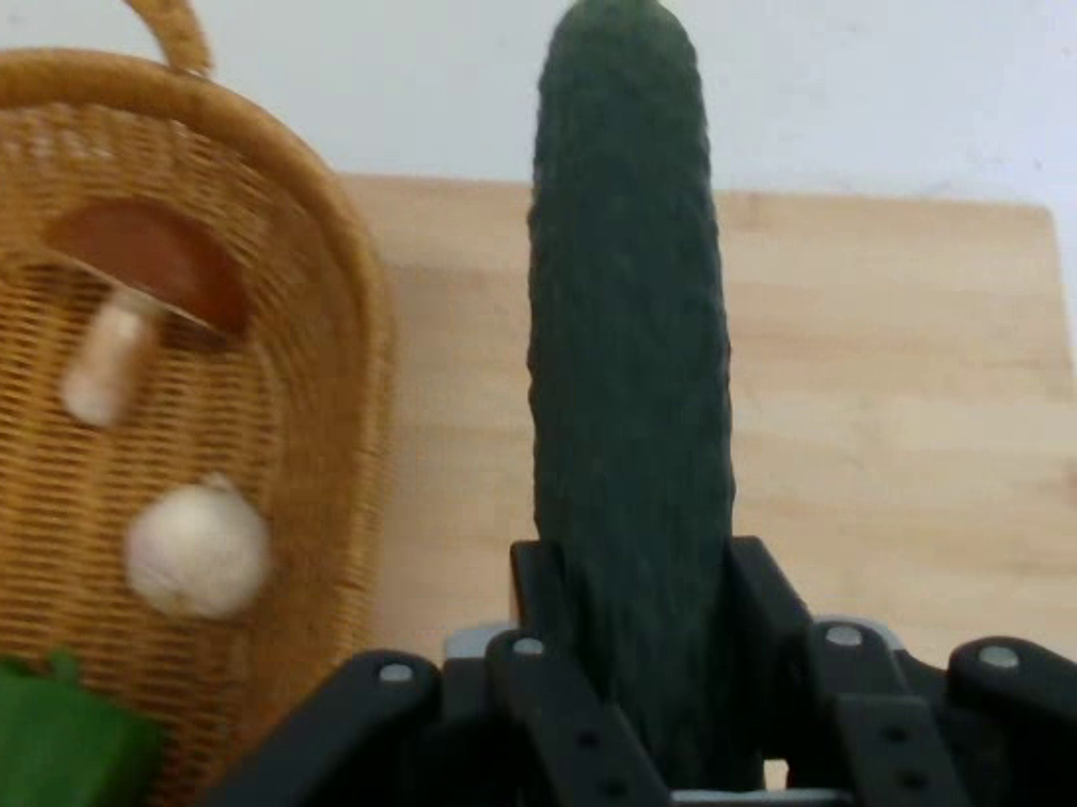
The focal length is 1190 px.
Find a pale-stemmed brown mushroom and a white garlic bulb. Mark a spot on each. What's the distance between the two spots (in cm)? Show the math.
Pale-stemmed brown mushroom: at (164, 264), depth ~ 41.3 cm
White garlic bulb: at (199, 546), depth ~ 39.1 cm
Gap across the image ~ 9.8 cm
Depth gap = 41.3 - 39.1 = 2.2 cm
Total distance = sqrt(gap across the image**2 + depth gap**2) = sqrt(9.8**2 + 2.2**2) = 10.0 cm
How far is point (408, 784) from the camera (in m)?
0.142
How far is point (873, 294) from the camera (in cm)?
48.9
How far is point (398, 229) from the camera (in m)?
0.500
